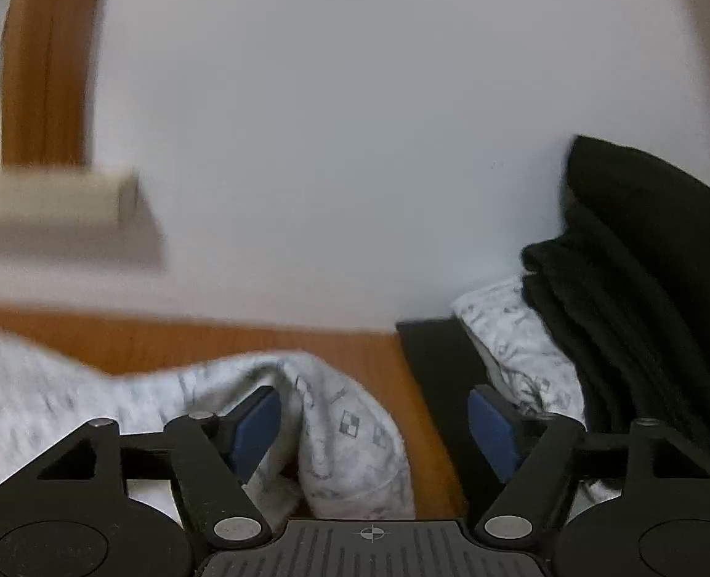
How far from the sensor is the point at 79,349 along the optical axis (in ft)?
0.92

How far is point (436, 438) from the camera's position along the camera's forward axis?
0.27 meters

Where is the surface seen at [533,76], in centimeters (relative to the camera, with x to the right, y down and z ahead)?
(13.3, -15.9, 30.3)

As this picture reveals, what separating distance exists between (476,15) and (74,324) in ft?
1.21

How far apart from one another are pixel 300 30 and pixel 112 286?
23.1 centimetres

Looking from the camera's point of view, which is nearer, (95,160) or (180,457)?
(180,457)

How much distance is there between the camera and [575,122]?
1.063ft

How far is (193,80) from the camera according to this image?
0.878 feet

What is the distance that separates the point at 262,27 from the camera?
0.855ft

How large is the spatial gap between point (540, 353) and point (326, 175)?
18.8cm

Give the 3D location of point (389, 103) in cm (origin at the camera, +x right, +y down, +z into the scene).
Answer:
(2.3, -12.6, 29.8)

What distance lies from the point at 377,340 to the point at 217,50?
0.805 ft

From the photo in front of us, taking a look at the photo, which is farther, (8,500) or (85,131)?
(85,131)

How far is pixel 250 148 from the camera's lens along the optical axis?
29.6 cm

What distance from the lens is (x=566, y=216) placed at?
327mm

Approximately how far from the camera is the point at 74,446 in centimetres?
7.3

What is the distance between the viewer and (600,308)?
0.26 metres

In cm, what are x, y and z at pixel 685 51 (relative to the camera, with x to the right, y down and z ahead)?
(30.3, -21.9, 30.4)

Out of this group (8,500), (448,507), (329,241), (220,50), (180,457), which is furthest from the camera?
(329,241)

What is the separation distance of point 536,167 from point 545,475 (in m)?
0.32

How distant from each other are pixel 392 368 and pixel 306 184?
0.15 metres

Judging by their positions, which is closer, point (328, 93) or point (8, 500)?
point (8, 500)

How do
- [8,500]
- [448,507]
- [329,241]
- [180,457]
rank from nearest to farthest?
[8,500], [180,457], [448,507], [329,241]
